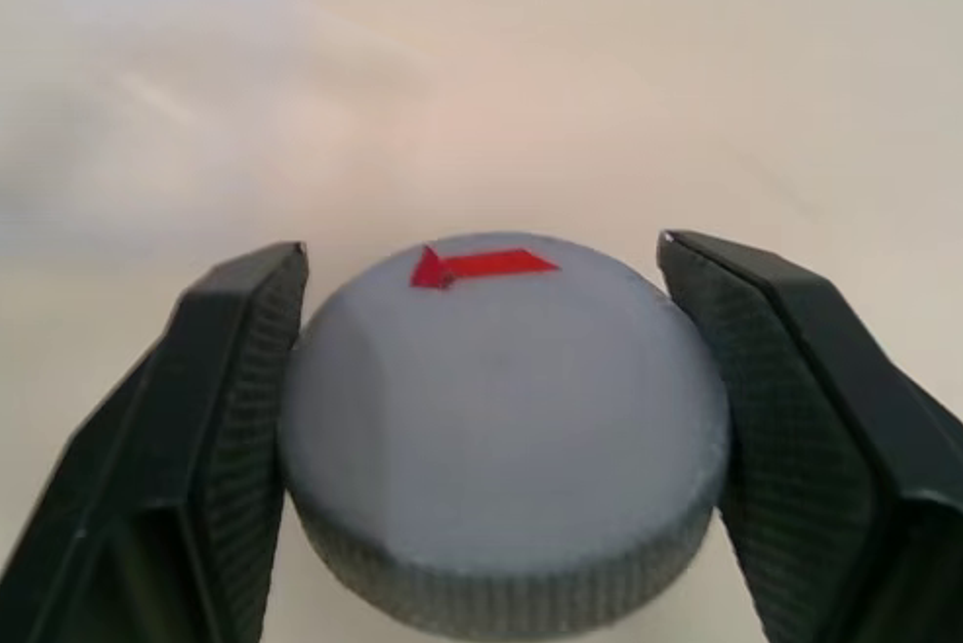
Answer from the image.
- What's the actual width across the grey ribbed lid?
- approx. 4.4 cm
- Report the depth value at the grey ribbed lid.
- approx. 7.3 cm
